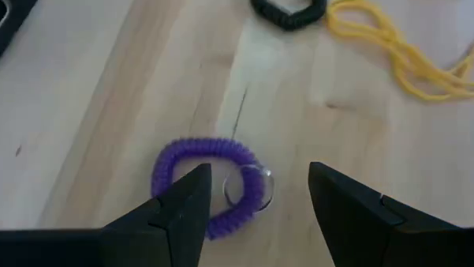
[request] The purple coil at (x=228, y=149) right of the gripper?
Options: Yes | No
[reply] No
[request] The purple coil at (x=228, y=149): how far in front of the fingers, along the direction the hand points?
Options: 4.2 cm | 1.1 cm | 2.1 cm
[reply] 2.1 cm
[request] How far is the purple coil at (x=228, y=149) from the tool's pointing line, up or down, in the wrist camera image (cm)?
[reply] Up 0.3 cm
